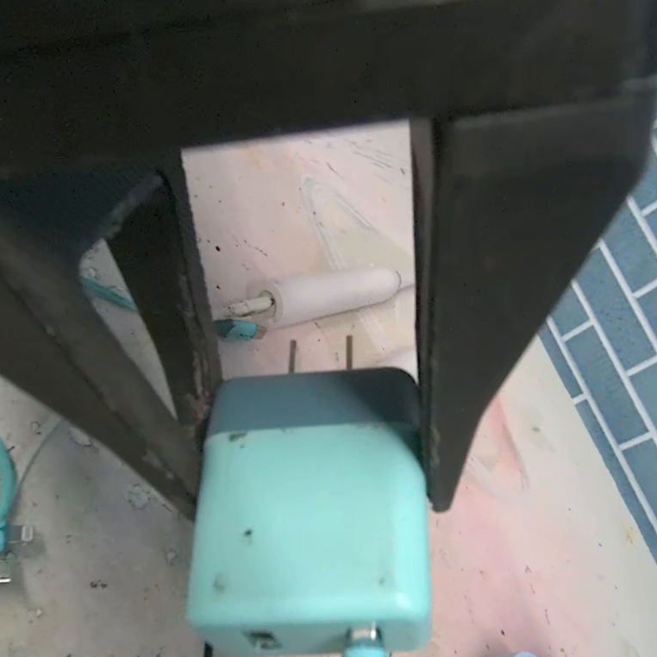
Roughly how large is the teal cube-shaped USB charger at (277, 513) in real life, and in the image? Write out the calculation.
True span ~ 3.9 cm
Opposite edges: (195, 517), (426, 508)
Span in pixels = sqrt((426 - 195)**2 + (517 - 508)**2) = 231 px
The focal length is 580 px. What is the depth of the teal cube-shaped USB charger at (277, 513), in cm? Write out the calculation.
Distance = focal length * true span / span in pixels = 580 * 3.9 / 231 = 9.8 cm
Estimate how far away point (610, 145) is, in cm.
5.5
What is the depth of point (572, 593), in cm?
44.0
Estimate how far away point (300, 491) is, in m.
0.100
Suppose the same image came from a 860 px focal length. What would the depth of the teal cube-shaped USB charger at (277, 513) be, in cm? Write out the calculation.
Distance = focal length * true span / span in pixels = 860 * 3.9 / 231 = 14.5 cm
